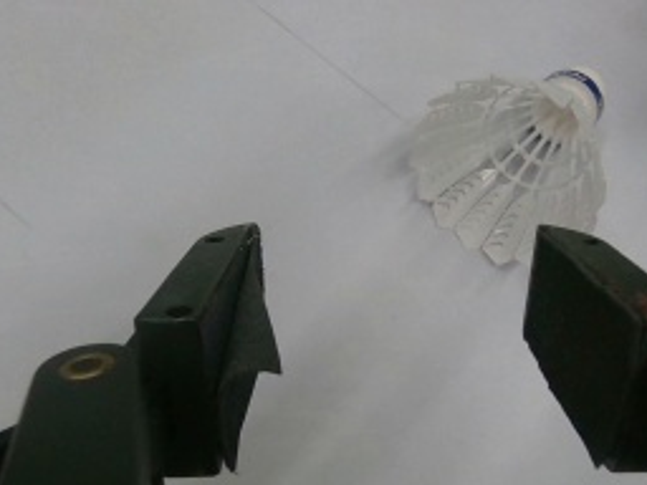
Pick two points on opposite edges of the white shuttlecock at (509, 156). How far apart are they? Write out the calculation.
Actual size ≈ 6.1 cm
Edges: (502, 78), (519, 259)
Apparent size = √((519 - 502)² + (259 - 78)²) = 182 px
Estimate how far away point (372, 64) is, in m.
0.213
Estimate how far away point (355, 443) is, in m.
0.167
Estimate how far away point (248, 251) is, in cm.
10.5
